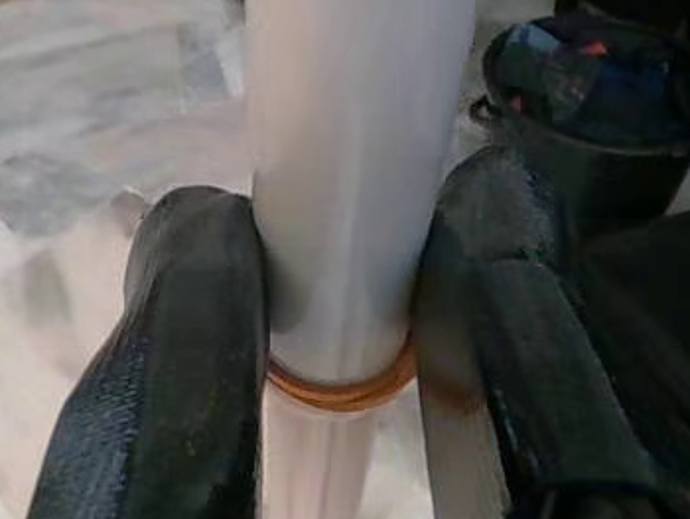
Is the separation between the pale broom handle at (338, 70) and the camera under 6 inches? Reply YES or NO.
YES.

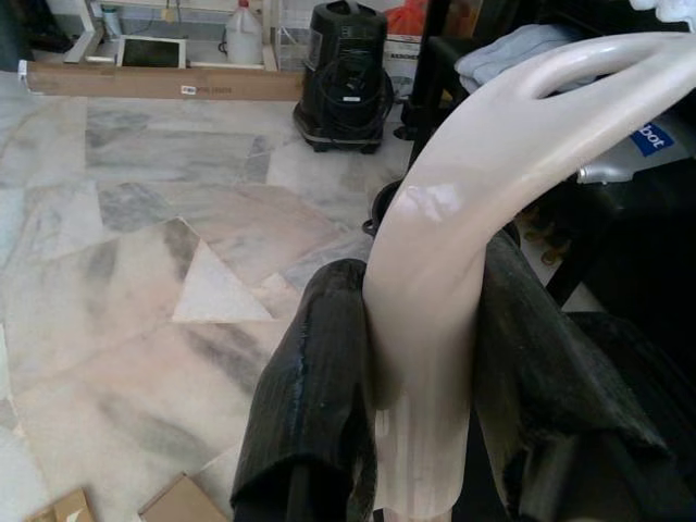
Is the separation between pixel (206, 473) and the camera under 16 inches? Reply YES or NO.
NO.

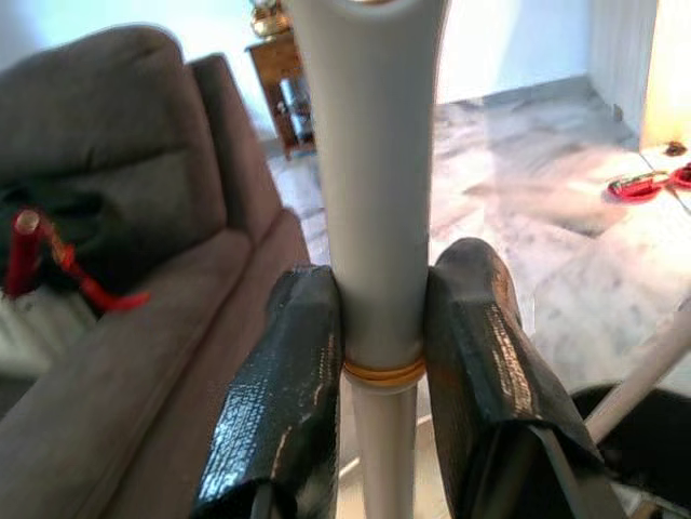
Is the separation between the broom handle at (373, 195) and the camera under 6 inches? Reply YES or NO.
YES.

